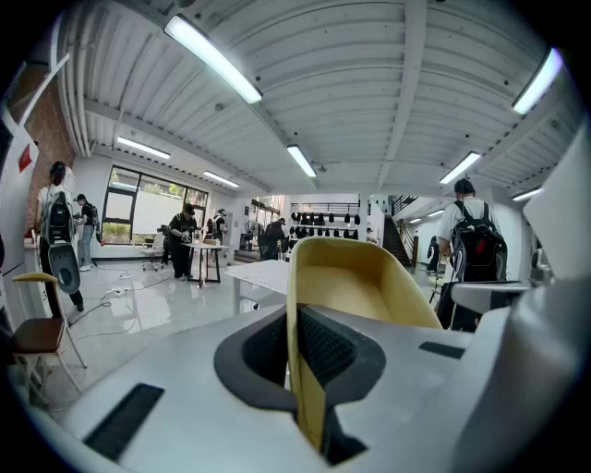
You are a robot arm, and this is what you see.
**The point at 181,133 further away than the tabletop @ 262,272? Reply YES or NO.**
YES

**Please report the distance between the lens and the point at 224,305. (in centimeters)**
189.1cm

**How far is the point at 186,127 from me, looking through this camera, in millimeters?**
1836mm

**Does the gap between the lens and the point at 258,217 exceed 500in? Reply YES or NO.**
NO

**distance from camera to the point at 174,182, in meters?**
3.709m

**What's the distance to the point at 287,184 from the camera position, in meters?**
4.829m

